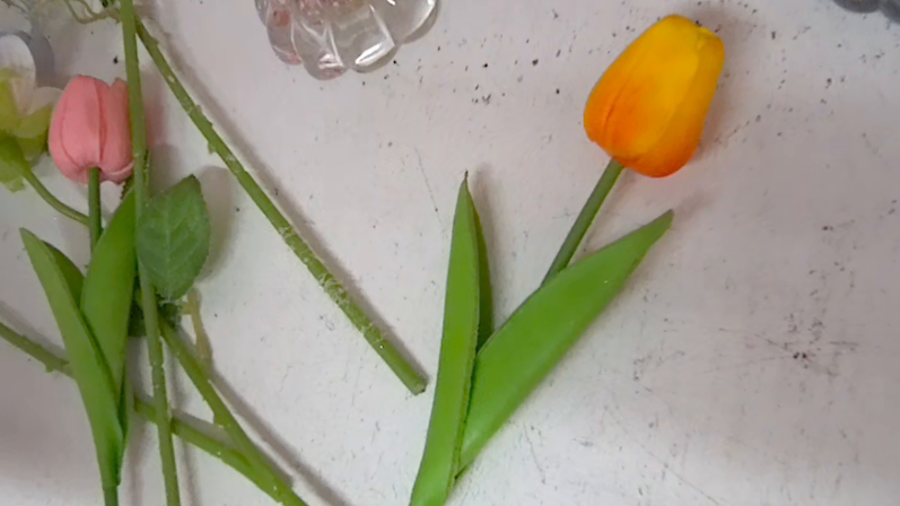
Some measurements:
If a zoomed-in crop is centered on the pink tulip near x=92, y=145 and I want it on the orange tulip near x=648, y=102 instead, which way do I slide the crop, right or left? right
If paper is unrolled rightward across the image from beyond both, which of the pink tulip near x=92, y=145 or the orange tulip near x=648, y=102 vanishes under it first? the pink tulip
